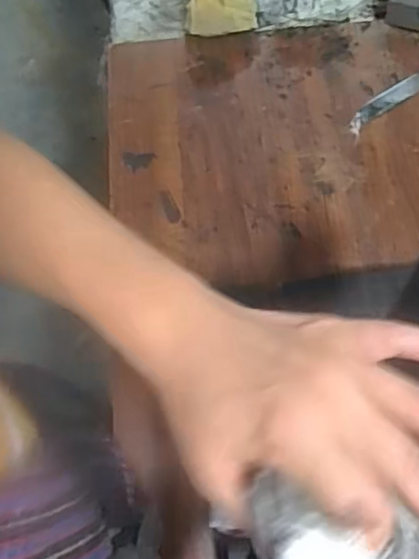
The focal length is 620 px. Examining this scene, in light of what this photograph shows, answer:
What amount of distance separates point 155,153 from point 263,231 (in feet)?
0.408

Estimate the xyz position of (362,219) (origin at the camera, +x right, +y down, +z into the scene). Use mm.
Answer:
(135, -54, 535)

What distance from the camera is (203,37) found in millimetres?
593

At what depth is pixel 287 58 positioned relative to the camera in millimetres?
588

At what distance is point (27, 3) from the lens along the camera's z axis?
5.884 feet

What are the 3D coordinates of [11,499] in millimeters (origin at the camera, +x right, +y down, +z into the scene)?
(-73, 79, 245)

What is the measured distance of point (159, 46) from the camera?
1.981 feet

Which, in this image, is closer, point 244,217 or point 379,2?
point 244,217

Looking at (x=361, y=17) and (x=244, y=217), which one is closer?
(x=244, y=217)

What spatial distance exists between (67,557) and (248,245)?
11.93 inches

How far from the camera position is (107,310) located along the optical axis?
11.69 inches

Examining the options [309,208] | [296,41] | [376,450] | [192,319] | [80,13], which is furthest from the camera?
[80,13]

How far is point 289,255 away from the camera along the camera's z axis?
53.1cm

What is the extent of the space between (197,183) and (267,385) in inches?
12.53

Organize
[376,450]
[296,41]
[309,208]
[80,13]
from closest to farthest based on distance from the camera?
[376,450]
[309,208]
[296,41]
[80,13]

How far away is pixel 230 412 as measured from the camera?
0.859ft

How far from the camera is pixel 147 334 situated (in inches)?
11.46

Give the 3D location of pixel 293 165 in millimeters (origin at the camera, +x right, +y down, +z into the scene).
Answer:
(77, -106, 555)

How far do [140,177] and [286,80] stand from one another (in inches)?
6.78

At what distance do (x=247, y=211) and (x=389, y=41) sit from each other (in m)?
0.232

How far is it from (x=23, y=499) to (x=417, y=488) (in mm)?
153

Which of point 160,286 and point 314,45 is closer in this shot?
point 160,286

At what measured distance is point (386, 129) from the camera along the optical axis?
1.834 ft
